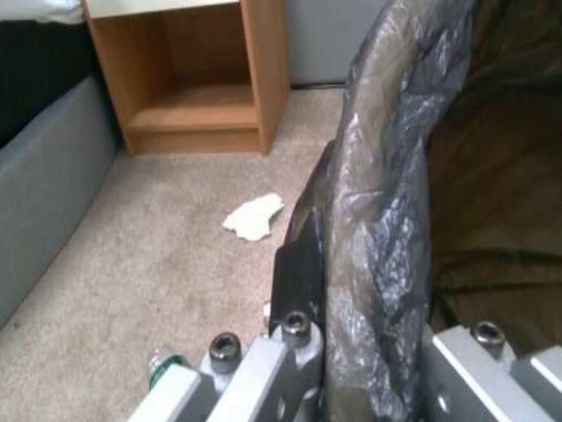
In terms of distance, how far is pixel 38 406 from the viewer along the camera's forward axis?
1.760 ft

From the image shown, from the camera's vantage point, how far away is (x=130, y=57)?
100.3 centimetres

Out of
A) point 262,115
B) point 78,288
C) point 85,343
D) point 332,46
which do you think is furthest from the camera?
point 332,46

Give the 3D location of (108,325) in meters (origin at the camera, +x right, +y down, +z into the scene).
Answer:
(-0.288, 0.144, 0.622)

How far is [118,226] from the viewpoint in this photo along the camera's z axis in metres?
0.81

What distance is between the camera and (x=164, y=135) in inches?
39.32

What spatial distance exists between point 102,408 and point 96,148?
522 millimetres

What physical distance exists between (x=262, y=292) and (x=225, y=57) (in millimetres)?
723

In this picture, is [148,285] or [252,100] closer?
[148,285]

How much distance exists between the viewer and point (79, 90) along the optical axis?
84.8 centimetres

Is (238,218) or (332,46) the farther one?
(332,46)

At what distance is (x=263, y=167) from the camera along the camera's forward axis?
903 mm

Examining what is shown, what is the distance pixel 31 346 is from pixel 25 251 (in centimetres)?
15.0

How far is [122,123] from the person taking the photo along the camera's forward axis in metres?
0.98

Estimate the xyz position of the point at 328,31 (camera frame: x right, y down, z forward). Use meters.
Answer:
(0.141, -0.396, 1.083)

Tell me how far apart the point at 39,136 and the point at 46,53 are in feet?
0.47

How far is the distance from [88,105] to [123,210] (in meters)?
0.20

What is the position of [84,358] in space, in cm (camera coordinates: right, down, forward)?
(-31.1, 17.4, 58.6)

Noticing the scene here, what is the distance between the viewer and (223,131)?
0.96m

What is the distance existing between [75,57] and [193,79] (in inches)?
14.35

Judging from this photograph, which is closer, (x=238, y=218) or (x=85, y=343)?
(x=85, y=343)

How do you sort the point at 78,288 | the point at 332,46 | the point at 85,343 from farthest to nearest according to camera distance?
the point at 332,46 > the point at 78,288 > the point at 85,343

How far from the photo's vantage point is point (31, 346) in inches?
24.14
